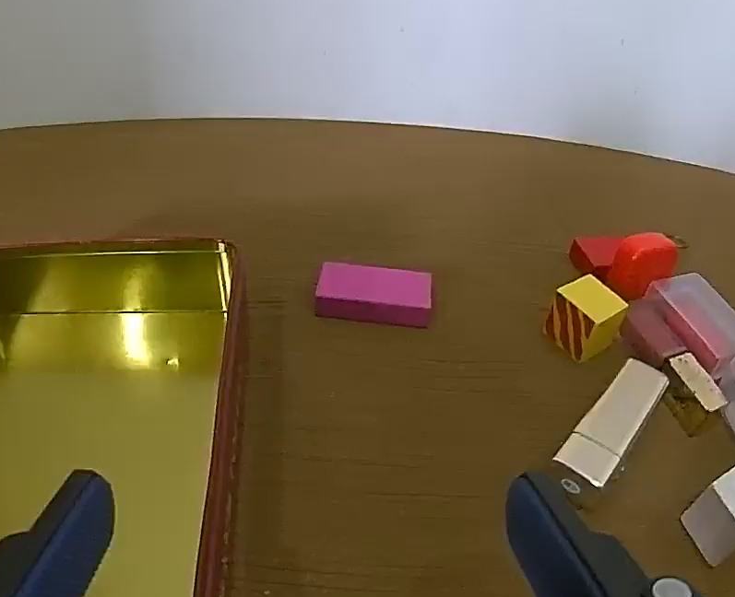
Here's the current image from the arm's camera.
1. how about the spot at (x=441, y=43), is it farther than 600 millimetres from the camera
no
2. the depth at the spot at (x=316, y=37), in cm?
46.9 centimetres
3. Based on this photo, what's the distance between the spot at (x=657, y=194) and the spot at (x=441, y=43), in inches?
8.9 inches
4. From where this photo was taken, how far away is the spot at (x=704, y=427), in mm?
244 millimetres
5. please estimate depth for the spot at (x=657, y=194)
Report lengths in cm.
41.8 centimetres
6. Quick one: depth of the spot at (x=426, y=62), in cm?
48.4 centimetres
